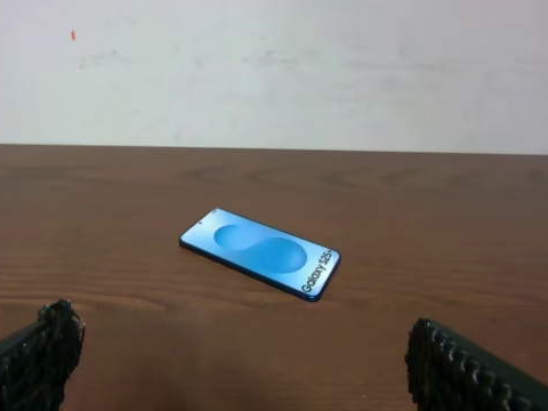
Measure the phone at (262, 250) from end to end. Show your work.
True size: about 15.6 cm
Endpoints: (196, 223), (329, 278)
Apparent size = sqrt((329 - 196)^2 + (278 - 223)^2) = 144 px
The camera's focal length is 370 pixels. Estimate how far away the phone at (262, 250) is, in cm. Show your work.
Distance = focal length * true size / apparent size = 370 * 15.6 / 144 = 40.1 cm
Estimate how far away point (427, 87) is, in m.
0.590
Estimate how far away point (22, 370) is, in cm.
7.6
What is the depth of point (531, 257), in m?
0.404
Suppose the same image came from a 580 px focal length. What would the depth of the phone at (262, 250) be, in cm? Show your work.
Distance = focal length * true size / apparent size = 580 * 15.6 / 144 = 62.8 cm
